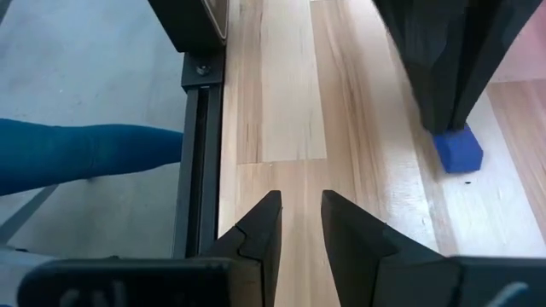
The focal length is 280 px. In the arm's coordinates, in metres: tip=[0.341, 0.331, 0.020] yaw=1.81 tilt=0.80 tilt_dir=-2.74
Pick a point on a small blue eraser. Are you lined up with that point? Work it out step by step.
Small blue eraser: pixel (459, 150)
Spot straight below the gripper: (307, 214)
Gap right in the image: about 0.070 m
Gap up in the image: about 0.026 m
Image right, in the arm's axes = (cos(yaw), sin(yaw)) = (cos(1.81), sin(1.81)) = (-0.237, 0.972)
Image up, in the arm's axes = (-sin(yaw), cos(yaw)) = (-0.972, -0.237)
Move = gap right * image right + gap up * image up = 0.070 * (-0.237, 0.972) + 0.026 * (-0.972, -0.237) = (-0.042, 0.062) m
New position = tip + move = (0.341, 0.331) + (-0.042, 0.062) = (0.299, 0.393) m
Distance to move = sqrt((-0.042)^2 + 0.062^2) = 0.075 m
Lined up (within 0.02 m)? 0.075 >= 0.02, so no
